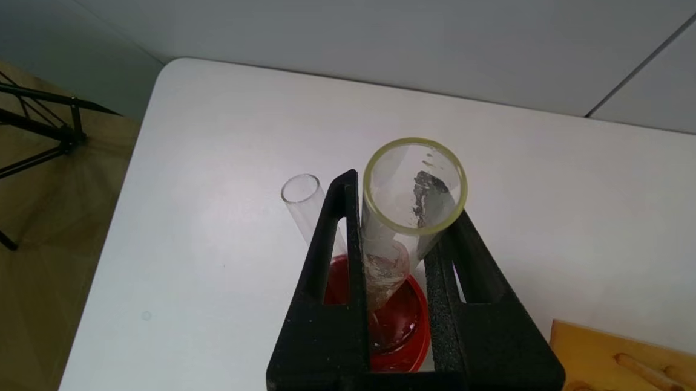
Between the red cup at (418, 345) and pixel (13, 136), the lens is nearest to the red cup at (418, 345).
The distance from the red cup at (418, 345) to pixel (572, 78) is 20.8cm.
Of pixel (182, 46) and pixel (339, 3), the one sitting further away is pixel (182, 46).
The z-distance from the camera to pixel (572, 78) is 25.6cm.
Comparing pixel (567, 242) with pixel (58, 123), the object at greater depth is pixel (58, 123).
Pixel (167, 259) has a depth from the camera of 35.7cm.
